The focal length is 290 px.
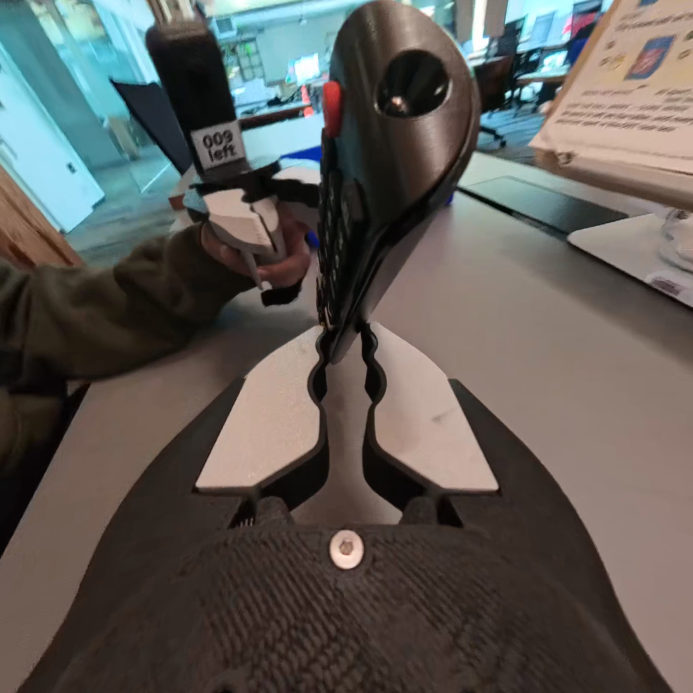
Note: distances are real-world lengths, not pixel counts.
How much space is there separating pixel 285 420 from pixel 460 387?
0.05 meters

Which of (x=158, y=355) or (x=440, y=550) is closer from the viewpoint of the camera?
(x=440, y=550)

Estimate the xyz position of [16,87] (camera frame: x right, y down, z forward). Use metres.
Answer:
(-3.815, -2.985, 3.356)

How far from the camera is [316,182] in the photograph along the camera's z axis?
0.612ft

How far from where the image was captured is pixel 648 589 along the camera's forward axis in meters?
0.14

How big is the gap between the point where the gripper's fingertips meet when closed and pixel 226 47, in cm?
695.5

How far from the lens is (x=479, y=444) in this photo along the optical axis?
0.240 feet

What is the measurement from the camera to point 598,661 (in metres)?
0.04

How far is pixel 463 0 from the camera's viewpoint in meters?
2.01

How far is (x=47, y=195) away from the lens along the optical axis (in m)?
3.37

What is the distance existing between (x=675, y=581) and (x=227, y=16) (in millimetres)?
7009

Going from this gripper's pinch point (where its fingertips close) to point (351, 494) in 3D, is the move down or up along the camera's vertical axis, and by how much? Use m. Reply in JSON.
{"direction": "down", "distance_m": 0.105}

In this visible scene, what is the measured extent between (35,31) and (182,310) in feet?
19.39

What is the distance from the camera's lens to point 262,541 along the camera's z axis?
0.167 ft

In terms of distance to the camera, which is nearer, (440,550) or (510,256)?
(440,550)

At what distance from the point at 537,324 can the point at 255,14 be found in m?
6.78

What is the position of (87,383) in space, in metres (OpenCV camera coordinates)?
(-0.283, 0.041, 0.318)

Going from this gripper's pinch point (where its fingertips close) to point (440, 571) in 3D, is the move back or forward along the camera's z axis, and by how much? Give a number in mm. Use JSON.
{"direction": "back", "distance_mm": 97}

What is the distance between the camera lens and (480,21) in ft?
7.42

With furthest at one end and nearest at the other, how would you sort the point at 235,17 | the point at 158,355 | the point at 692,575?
1. the point at 235,17
2. the point at 158,355
3. the point at 692,575

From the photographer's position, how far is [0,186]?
64.1 centimetres

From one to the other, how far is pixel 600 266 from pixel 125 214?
4.84 m

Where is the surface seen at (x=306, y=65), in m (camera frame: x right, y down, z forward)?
(-0.653, -4.640, 4.807)

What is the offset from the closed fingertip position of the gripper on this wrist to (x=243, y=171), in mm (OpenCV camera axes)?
(-79, -126, 79)

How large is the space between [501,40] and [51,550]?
14.250 feet

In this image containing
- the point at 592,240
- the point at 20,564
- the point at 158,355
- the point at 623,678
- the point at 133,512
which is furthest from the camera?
the point at 592,240

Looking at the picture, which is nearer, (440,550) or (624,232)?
(440,550)
